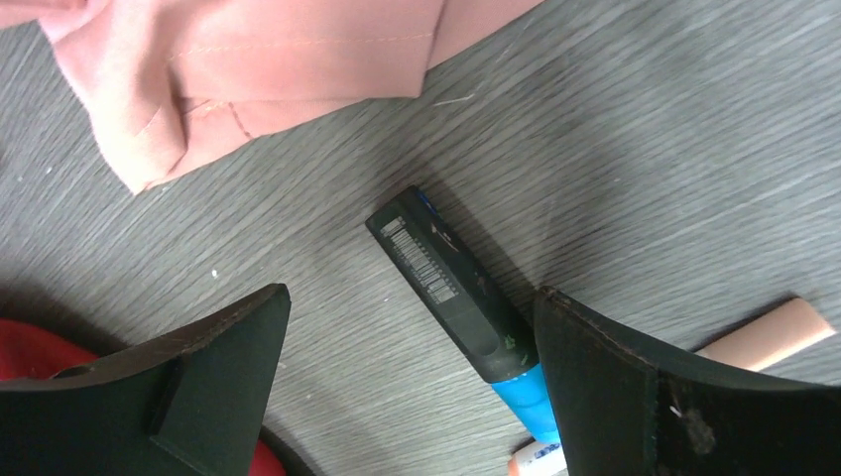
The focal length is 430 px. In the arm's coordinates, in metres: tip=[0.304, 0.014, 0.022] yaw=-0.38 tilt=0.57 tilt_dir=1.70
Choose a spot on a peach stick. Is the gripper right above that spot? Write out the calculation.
Peach stick: pixel (769, 335)
Going straight down, the gripper lands at: (417, 279)
Error right in the image ≈ 0.111 m
Error up in the image ≈ 0.000 m
Image right, in the arm's axes = (cos(yaw), sin(yaw)) = (cos(-0.38), sin(-0.38)) = (0.929, -0.371)
Image up, in the arm's axes = (-sin(yaw), cos(yaw)) = (0.371, 0.929)
Move = error right × image right + error up × image up = 0.111 × (0.929, -0.371) + 0.000 × (0.371, 0.929) = (0.103, -0.041) m
Target = tip + move = (0.304, 0.014) + (0.103, -0.041) = (0.407, -0.027) m
Distance to move = √(0.103² + (-0.041)²) = 0.111 m
Lined up (within 0.02 m)? 0.111 ≥ 0.02, so no
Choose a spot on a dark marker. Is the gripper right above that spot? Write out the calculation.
Dark marker: pixel (446, 283)
Going straight down, the gripper lands at: (417, 279)
Error right in the image ≈ 0.016 m
Error up in the image ≈ 0.009 m
Image right, in the arm's axes = (cos(yaw), sin(yaw)) = (cos(-0.38), sin(-0.38)) = (0.929, -0.371)
Image up, in the arm's axes = (-sin(yaw), cos(yaw)) = (0.371, 0.929)
Move = error right × image right + error up × image up = 0.016 × (0.929, -0.371) + 0.009 × (0.371, 0.929) = (0.018, 0.002) m
Target = tip + move = (0.304, 0.014) + (0.018, 0.002) = (0.322, 0.016) m
Distance to move = √(0.018² + 0.002²) = 0.018 m
Lined up (within 0.02 m)? 0.018 < 0.02, so yes
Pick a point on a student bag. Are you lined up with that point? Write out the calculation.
Student bag: pixel (25, 352)
Going straight down, the gripper lands at: (417, 279)
Error right in the image ≈ -0.181 m
Error up in the image ≈ -0.049 m
Image right, in the arm's axes = (cos(yaw), sin(yaw)) = (cos(-0.38), sin(-0.38)) = (0.929, -0.371)
Image up, in the arm's axes = (-sin(yaw), cos(yaw)) = (0.371, 0.929)
Move = error right × image right + error up × image up = -0.181 × (0.929, -0.371) + (-0.049) × (0.371, 0.929) = (-0.186, 0.022) m
Target = tip + move = (0.304, 0.014) + (-0.186, 0.022) = (0.118, 0.036) m
Distance to move = √((-0.186)² + 0.022²) = 0.187 m
Lined up (within 0.02 m)? 0.187 ≥ 0.02, so no
